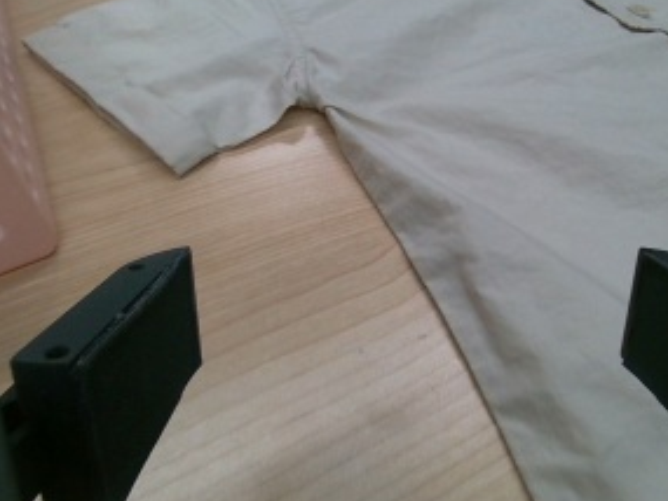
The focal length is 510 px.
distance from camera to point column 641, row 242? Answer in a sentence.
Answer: The camera sees point column 641, row 242 at a depth of 17.0 cm.
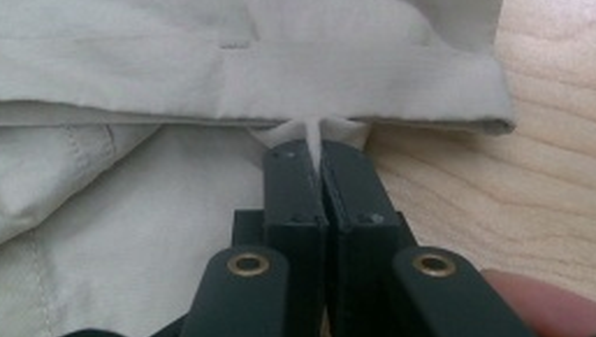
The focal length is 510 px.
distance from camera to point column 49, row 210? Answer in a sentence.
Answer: The camera sees point column 49, row 210 at a depth of 8.9 cm.
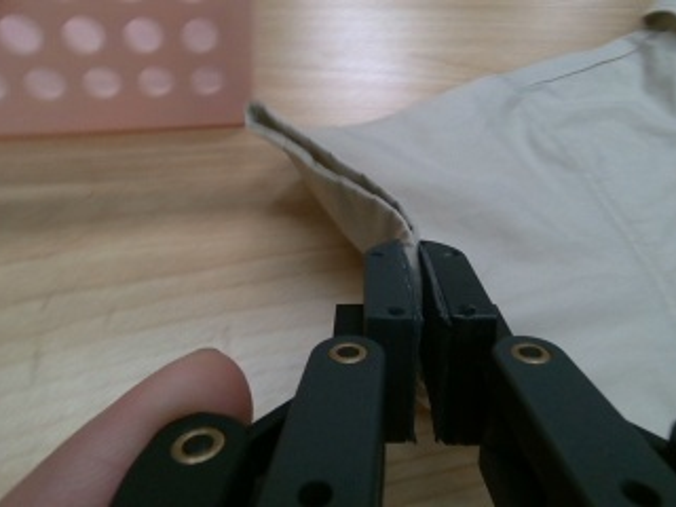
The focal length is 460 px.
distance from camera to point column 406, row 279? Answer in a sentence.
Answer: The camera sees point column 406, row 279 at a depth of 8.8 cm.
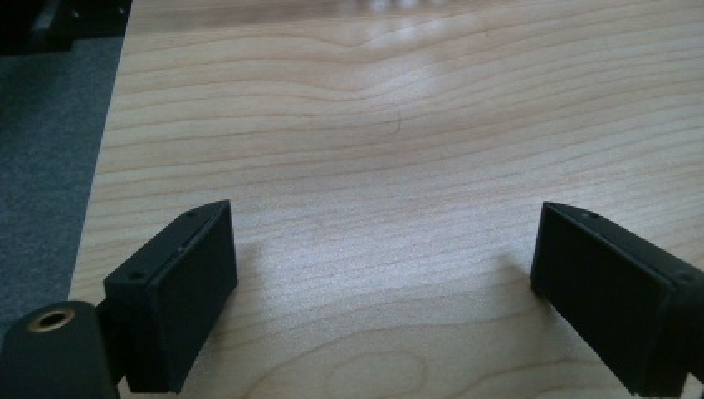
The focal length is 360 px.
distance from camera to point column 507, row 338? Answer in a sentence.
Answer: The camera sees point column 507, row 338 at a depth of 9.6 cm.
